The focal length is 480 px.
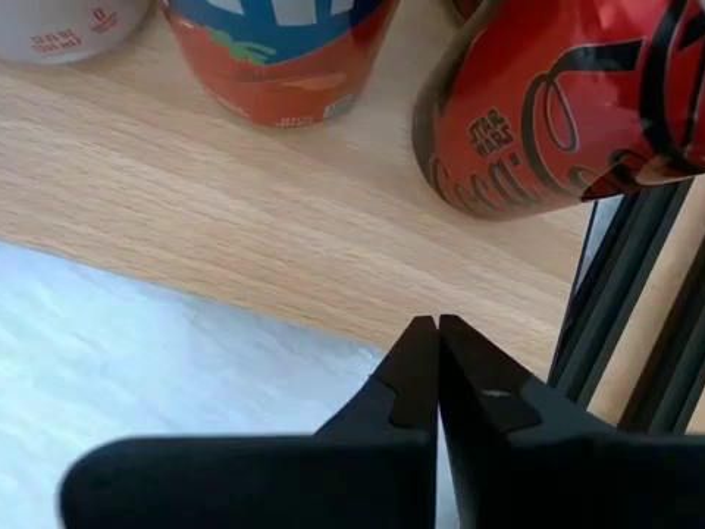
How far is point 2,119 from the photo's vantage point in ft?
0.54

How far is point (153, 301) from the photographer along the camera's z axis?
21.0 cm

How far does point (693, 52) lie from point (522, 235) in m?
0.12

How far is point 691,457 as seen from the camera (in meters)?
0.03

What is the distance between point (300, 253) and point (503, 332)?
0.09 m

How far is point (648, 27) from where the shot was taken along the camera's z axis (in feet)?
0.23

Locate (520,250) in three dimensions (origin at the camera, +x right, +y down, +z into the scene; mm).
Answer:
(67, -6, 186)

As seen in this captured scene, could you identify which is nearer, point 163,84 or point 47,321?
point 163,84

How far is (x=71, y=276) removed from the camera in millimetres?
206

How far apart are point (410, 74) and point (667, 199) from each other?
0.514 ft

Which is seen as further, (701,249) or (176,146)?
(701,249)

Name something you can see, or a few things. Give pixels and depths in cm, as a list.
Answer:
- red cola can (585,110): 8.7 cm

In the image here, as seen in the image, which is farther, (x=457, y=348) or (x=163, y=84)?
(x=163, y=84)

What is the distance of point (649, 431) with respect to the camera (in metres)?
0.23

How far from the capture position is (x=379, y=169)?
181 mm

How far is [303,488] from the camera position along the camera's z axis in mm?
36

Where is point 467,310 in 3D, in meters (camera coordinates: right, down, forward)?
(0.045, 0.018, 0.184)

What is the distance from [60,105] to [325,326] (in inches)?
4.59
